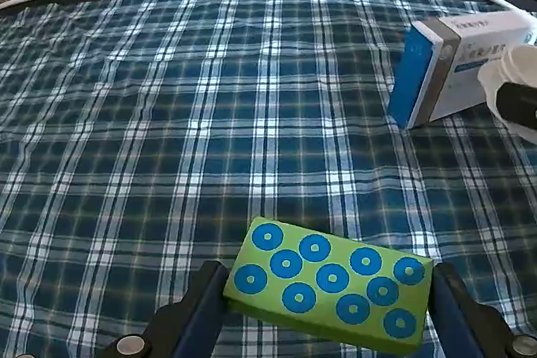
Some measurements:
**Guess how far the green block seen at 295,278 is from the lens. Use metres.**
0.111

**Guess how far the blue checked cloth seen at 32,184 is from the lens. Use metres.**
0.175

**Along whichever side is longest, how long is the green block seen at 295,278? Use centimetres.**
5.9

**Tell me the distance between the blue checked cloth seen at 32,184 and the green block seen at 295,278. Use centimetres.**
17.2

